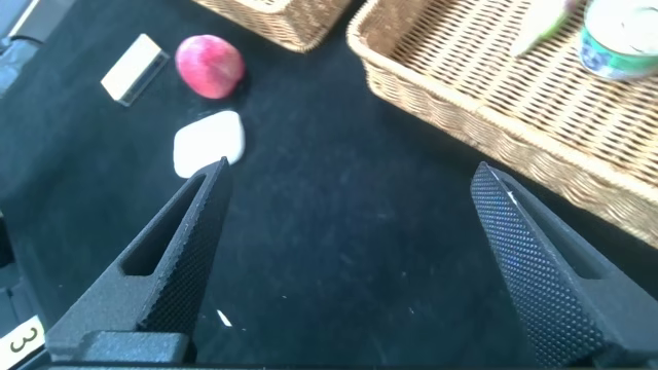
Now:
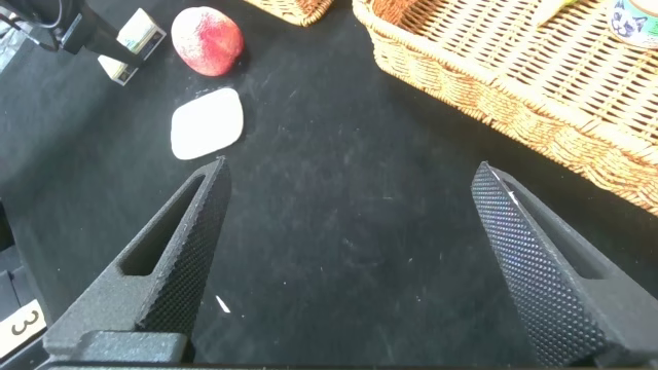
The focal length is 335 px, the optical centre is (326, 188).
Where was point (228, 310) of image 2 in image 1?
[229, 324]
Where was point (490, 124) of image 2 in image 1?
[476, 147]
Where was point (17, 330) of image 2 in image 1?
[16, 347]
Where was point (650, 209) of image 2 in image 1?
[620, 225]
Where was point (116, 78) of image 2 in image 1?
[120, 100]
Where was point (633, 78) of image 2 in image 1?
[602, 106]
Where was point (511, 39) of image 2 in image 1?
[492, 68]
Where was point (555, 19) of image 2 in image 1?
[532, 50]
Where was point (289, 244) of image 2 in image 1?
[288, 259]
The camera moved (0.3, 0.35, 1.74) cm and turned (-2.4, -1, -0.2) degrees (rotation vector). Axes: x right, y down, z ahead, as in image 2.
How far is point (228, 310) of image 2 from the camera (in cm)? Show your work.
Same point in image 1: (229, 324)
Lens distortion: small
With the camera's turn undone = (229, 324) rotated by (2.4, 1, 0.2) degrees = (236, 307)
Disparity in x = 236 − 228 = 8 px, too small to triangulate
Depth by eye ≈ 30.8 cm
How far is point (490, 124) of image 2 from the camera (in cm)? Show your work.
Same point in image 1: (476, 147)
Lens distortion: small
With the camera's turn undone = (476, 147) rotated by (2.4, 1, 0.2) degrees = (484, 133)
Disparity in y = 133 − 124 = 9 px, too small to triangulate
Depth by eye ≈ 25.7 cm
